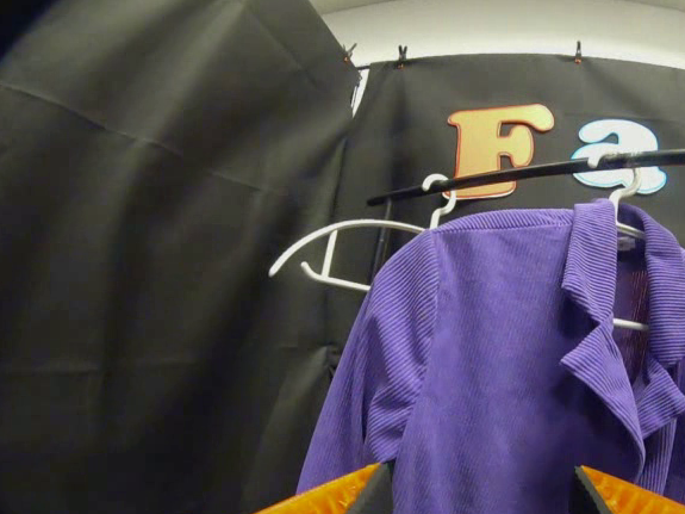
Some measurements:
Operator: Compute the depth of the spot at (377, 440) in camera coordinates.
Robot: 278 mm
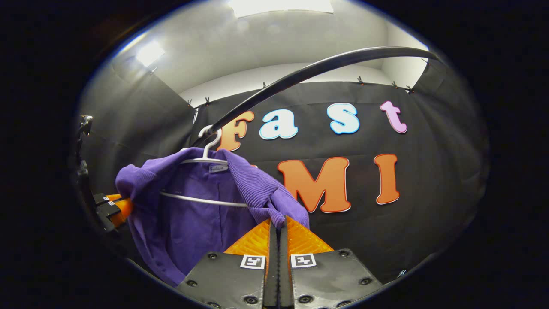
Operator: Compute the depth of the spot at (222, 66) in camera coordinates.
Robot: 1484 mm
